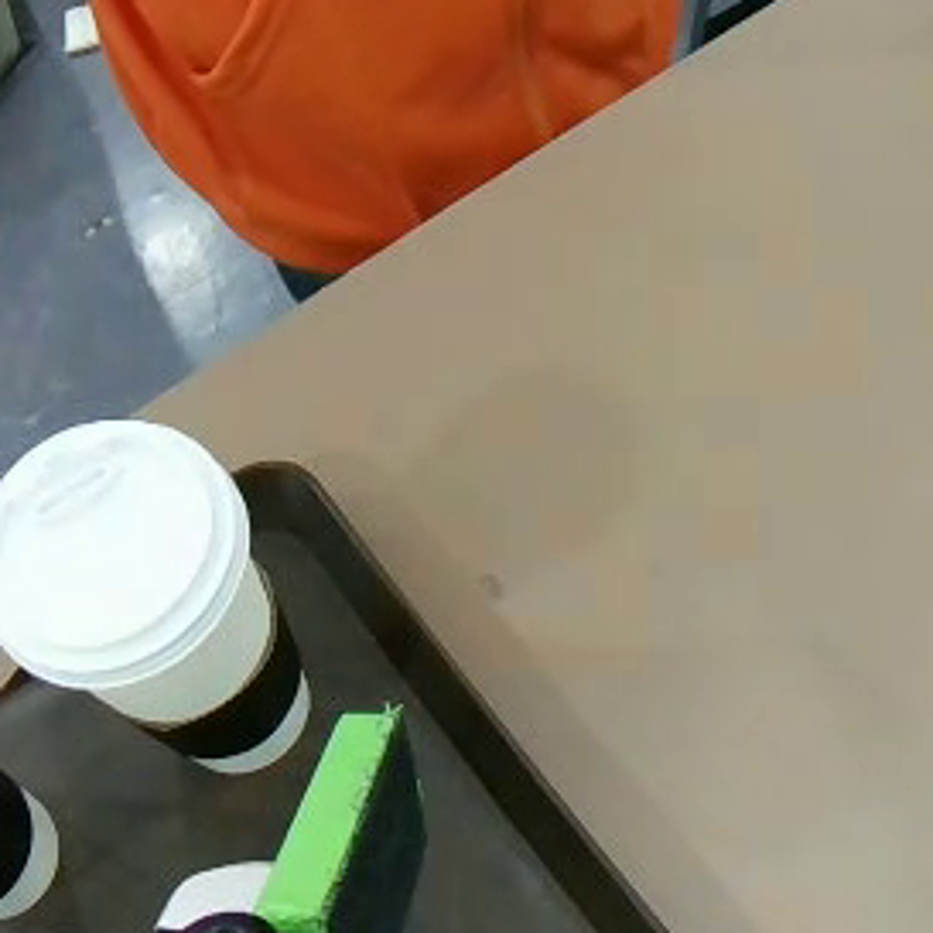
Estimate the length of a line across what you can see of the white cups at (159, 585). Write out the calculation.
Real size ≈ 8.3 cm
Edge pixels: (99, 699), (221, 469)
Size in the image = sqrt((221 - 99)^2 + (699 - 469)^2) = 260 px
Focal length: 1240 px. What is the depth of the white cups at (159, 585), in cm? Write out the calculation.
Depth = focal length * real size / size in the image = 1240 * 8.3 / 260 = 39.6 cm
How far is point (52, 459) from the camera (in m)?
0.39
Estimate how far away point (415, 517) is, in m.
0.56
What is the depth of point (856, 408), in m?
0.56
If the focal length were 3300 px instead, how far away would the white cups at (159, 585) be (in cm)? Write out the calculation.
Depth = focal length * real size / size in the image = 3300 * 8.3 / 260 = 105.3 cm
